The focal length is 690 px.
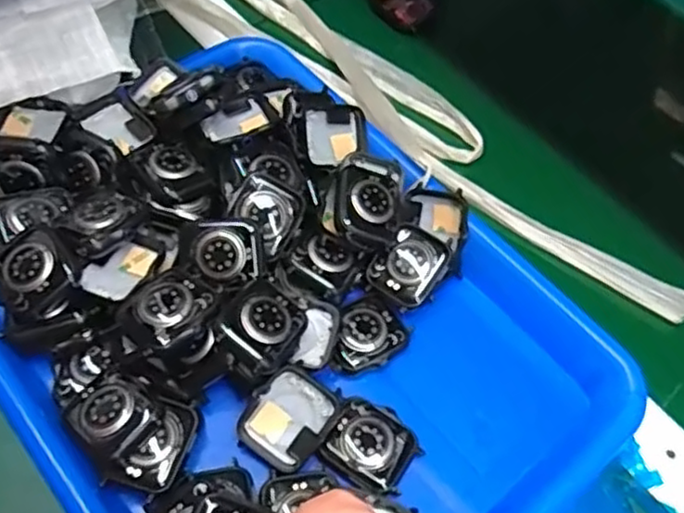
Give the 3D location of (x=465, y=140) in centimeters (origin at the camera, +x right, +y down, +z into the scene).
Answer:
(8.2, -7.7, 45.6)

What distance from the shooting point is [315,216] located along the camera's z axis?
14.32 inches

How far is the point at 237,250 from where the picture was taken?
34.9 centimetres

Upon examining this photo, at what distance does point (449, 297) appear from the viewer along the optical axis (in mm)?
386

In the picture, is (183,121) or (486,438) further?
(183,121)

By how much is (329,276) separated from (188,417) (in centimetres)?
10.1

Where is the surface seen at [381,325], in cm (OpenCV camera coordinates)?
(2.1, 3.6, 36.2)

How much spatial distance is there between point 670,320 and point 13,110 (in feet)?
1.294

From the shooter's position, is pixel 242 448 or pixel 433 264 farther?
pixel 433 264

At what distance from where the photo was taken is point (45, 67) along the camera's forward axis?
37.2 centimetres

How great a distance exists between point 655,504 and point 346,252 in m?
0.198

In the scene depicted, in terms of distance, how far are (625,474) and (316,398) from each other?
160mm

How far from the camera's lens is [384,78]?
487mm

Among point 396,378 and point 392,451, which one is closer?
point 392,451

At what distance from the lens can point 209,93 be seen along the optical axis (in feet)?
1.261

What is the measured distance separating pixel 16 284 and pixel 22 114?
4.62 inches

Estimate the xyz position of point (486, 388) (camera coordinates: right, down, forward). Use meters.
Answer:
(0.076, 0.070, 0.365)

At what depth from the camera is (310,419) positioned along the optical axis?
330 millimetres

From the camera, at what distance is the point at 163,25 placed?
1.684 feet

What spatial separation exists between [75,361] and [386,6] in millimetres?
347

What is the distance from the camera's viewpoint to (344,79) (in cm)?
46.6
